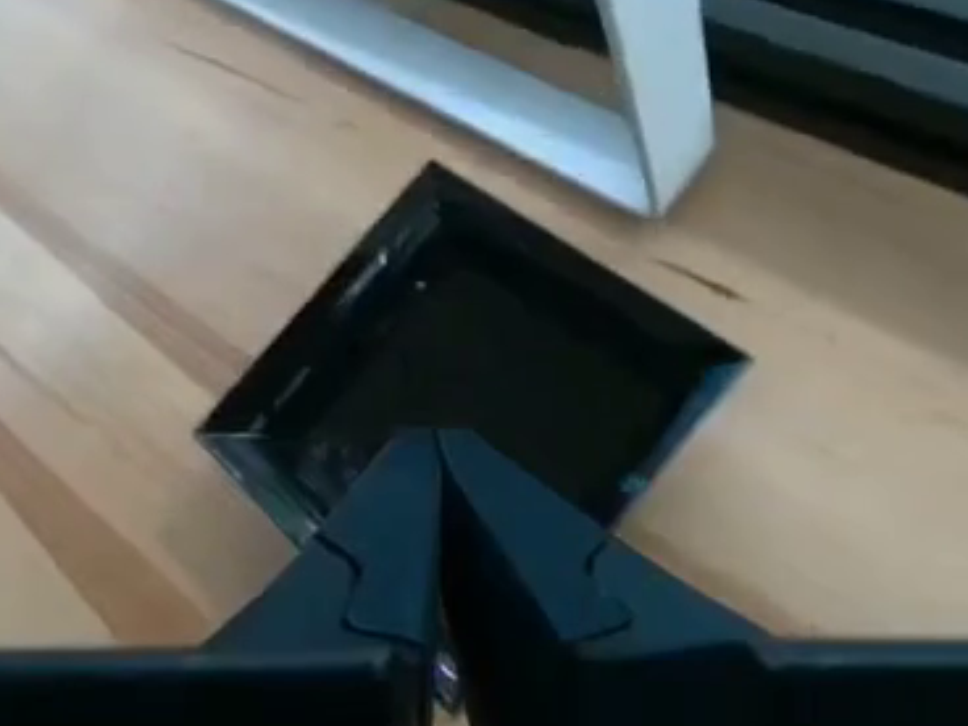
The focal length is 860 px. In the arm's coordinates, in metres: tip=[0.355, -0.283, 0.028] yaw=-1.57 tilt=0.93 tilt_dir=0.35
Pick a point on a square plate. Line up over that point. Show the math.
Square plate: at (485, 377)
Where the gripper would land: (518, 521)
Offset right in the picture ~ -0.002 m
Offset up in the picture ~ 0.024 m
Picture right, in the arm's axes = (cos(yaw), sin(yaw)) = (cos(-1.57), sin(-1.57)) = (0.001, -1.000)
Picture up, in the arm's axes = (-sin(yaw), cos(yaw)) = (1.000, 0.001)
Move = offset right * picture right + offset up * picture up = -0.002 * (0.001, -1.000) + 0.024 * (1.000, 0.001) = (0.024, 0.002) m
Target = tip + move = (0.355, -0.283) + (0.024, 0.002) = (0.379, -0.281) m
Distance to move = sqrt(0.024**2 + 0.002**2) = 0.024 m
Lined up to begin with (within 0.02 m)? 0.024 >= 0.02, so no
